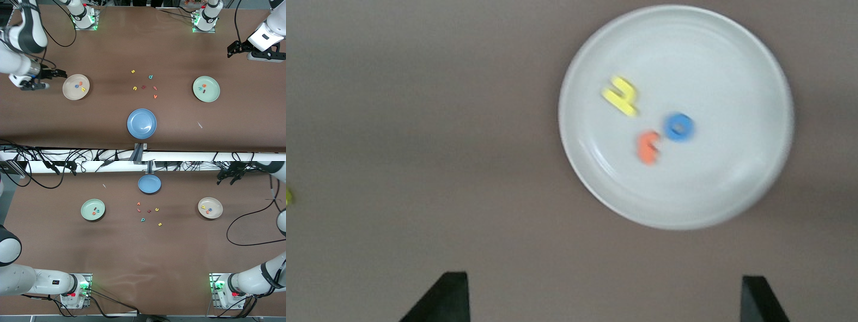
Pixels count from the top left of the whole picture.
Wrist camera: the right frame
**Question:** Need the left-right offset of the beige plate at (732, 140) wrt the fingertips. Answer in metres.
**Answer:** About 0.096 m right, I think.

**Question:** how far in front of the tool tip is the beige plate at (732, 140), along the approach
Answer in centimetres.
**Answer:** I'd say 25.0 cm.

